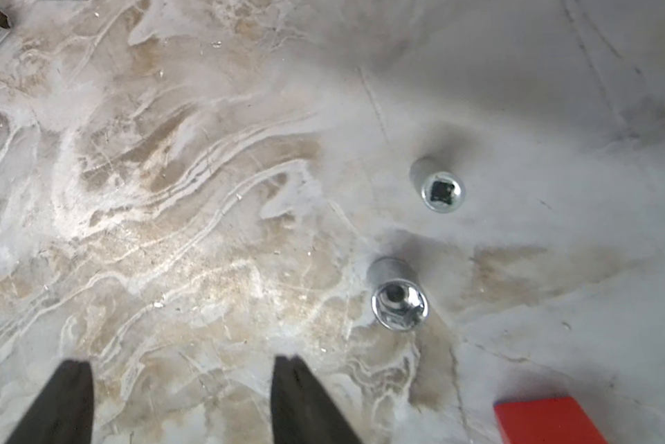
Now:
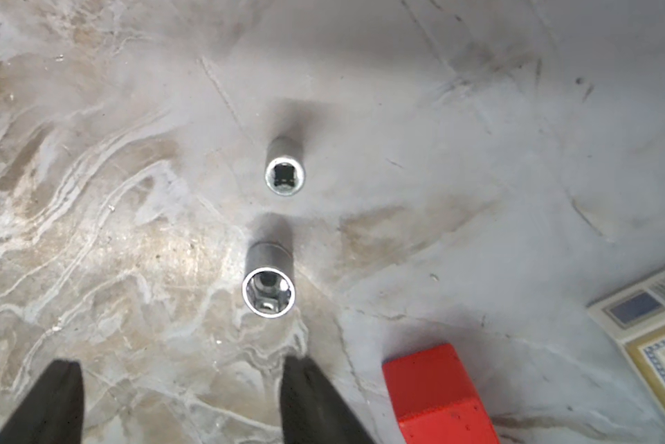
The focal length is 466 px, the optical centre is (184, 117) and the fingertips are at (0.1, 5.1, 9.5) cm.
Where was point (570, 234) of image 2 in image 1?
out of view
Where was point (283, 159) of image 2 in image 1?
[442, 176]
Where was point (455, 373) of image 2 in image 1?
[583, 426]
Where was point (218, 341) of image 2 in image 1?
[322, 349]
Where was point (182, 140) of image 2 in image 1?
[324, 144]
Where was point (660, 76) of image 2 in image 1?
out of view
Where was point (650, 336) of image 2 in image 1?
out of view
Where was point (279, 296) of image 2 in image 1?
[407, 312]
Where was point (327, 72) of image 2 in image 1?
[488, 102]
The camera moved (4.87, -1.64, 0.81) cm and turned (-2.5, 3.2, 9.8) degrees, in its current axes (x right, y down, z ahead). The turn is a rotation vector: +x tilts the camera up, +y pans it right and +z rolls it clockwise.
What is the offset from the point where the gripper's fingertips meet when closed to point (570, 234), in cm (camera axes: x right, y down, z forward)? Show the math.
In image 1: out of view, so can't triangulate
Depth by eye ≈ 16.6 cm
Right of the camera ≈ 13.8 cm
Down from the camera ≈ 3.9 cm
From the fingertips = (right, down, depth) - fingertips = (13.8, 3.9, 16.6) - (0.1, 5.1, 9.5) = (13.7, -1.2, 7.1) cm
Between the fingers? no
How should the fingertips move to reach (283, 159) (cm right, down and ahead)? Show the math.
In image 1: (442, 176)
Lens distortion: small
With the camera's turn undone = (442, 176) rotated by (2.5, -3.2, -9.8) degrees = (413, 113)
Parallax in x = 413 - 283 = 130 px
Pixels from centre = 413 - 184 = 229 px
Depth = (focal length * move right - pixels from centre * move ahead) / parallax = (466 * 4.87 - 229 * 0.81) / 130 = (2269.42 - 185.49) / 130 = 2083.93 / 130 = 16.0 cm
Right of the camera = (x - centre x) * depth / focal length = (283 - 184) * 16.0 / 466 = 3.4 cm
Down from the camera = (y - centre y) * depth / focal length = (159 - 117) * 16.0 / 466 = 1.4 cm
From the fingertips = (right, down, depth) - fingertips = (3.4, 1.4, 16.0) - (0.1, 5.1, 9.5) = (3.3, -3.7, 6.5) cm
Between the fingers? no
